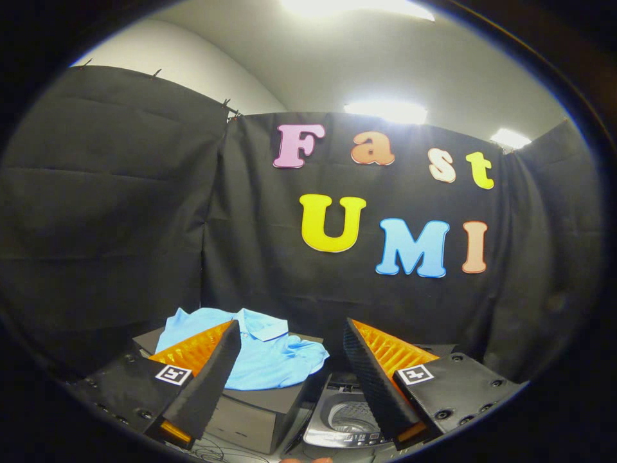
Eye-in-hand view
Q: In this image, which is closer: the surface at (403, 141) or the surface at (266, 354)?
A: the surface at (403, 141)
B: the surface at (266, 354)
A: B: the surface at (266, 354)
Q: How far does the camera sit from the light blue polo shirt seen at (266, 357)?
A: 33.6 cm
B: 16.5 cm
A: A: 33.6 cm
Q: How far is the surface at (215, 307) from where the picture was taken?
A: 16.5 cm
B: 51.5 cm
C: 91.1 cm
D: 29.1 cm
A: C: 91.1 cm
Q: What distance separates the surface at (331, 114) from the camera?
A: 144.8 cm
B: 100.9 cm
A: B: 100.9 cm
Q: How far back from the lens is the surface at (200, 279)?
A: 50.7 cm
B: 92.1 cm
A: B: 92.1 cm
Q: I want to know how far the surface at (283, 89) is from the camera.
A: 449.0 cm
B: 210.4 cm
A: B: 210.4 cm
